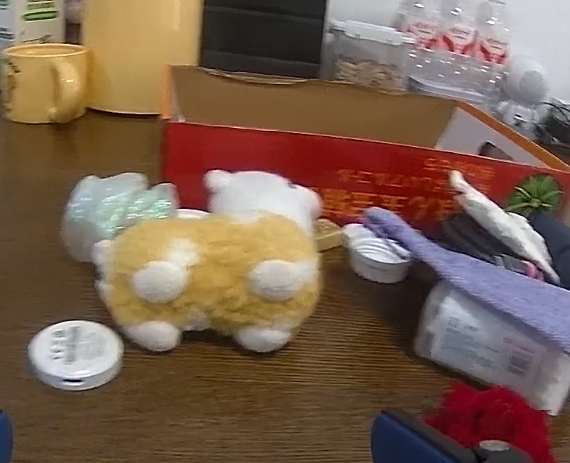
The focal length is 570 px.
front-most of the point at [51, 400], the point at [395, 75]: The point at [51, 400]
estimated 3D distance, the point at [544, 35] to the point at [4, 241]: 91cm
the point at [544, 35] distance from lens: 87cm
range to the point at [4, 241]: 32cm
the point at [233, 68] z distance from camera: 74cm
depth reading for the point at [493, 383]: 26cm
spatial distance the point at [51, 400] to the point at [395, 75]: 65cm
